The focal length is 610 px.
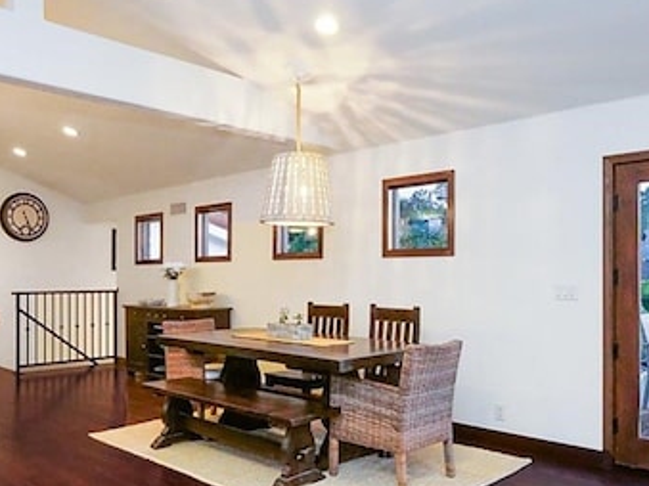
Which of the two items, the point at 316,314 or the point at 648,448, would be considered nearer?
the point at 648,448

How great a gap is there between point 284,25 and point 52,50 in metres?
1.46

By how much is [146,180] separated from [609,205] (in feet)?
18.3

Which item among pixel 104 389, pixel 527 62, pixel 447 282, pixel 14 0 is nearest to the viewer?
pixel 14 0

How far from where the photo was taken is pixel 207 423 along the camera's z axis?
4374 mm

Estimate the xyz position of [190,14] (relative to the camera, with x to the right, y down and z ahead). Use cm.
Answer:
(-93, -156, 423)

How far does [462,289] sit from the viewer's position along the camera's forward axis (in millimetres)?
4992

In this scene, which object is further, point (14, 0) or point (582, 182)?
point (582, 182)

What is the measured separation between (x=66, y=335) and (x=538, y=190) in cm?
763

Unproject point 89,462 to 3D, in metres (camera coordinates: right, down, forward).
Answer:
(-1.66, 1.54, 4.09)

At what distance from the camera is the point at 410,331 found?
482 cm

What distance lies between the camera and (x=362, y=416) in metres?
3.73

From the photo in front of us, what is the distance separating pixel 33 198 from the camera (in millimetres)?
9096

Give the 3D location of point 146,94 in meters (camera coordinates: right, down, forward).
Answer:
(-1.18, -0.97, 3.99)

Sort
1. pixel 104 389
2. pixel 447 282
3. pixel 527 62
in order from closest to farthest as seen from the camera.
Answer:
pixel 527 62 → pixel 447 282 → pixel 104 389

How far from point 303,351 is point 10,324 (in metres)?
6.83

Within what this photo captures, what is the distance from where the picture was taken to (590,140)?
4.43 metres

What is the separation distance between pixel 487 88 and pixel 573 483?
2.66m

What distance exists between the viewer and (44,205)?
926 centimetres

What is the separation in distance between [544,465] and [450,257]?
5.59ft

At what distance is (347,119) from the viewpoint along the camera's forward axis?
522 centimetres

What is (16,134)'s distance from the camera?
23.9 ft

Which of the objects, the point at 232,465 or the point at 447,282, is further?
the point at 447,282
